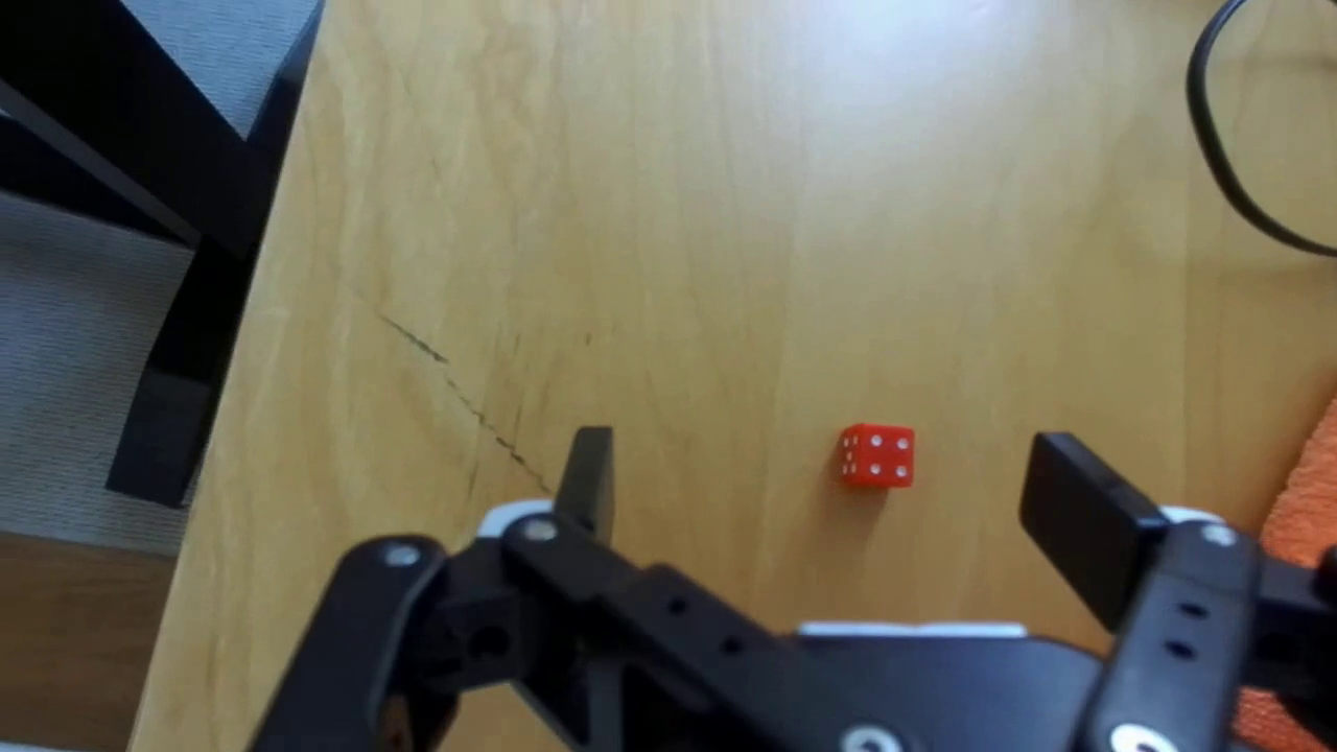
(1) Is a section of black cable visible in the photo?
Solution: Yes, it is.
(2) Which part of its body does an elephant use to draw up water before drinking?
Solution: An elephant uses its trunk to draw up water before drinking.
(3) will need to grip the die at (877, 454), how wide is it
(Unit: cm) Use a full sentence.
Solution: The physical width of the die at (877, 454) comes out to 2 cm.
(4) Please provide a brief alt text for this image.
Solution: A robotic gripper is positioned over a wooden table bearing a small red die.
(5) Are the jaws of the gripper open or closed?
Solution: The jaws of the gripper are open.
